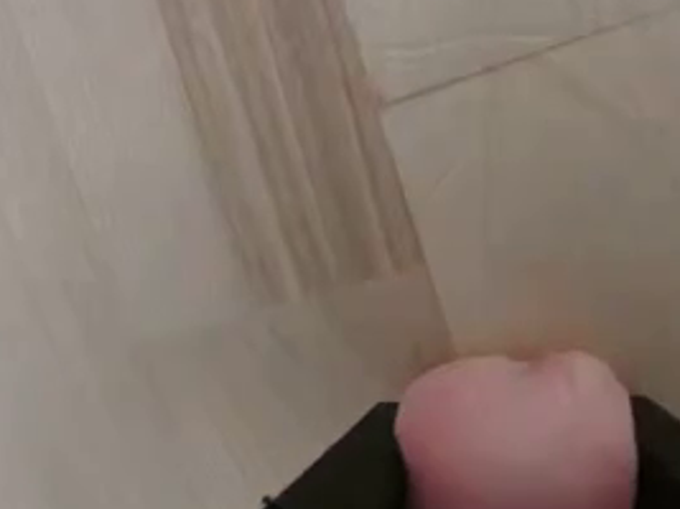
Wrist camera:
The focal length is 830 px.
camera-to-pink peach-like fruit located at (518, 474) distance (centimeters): 8
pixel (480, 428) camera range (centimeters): 9
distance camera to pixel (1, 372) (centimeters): 13
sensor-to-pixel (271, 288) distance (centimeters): 11
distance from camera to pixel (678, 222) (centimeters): 10
